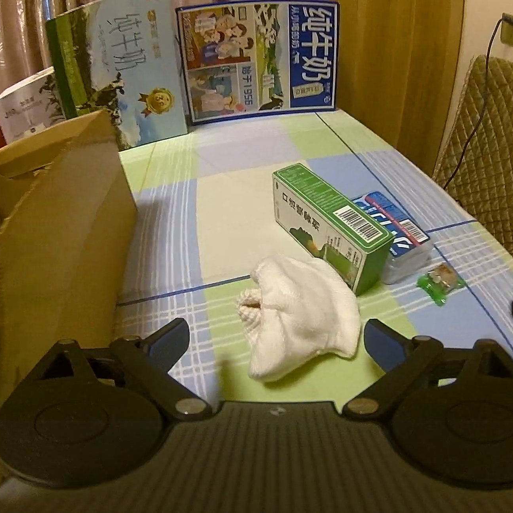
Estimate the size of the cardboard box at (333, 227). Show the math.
Physical span ≈ 12.0 cm
Endpoints: (273, 173), (381, 270)
Span in the image = √((381 - 273)² + (270 - 173)²) = 145 px
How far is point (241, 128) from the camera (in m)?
0.470
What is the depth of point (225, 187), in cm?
34.0
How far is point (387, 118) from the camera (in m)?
0.695
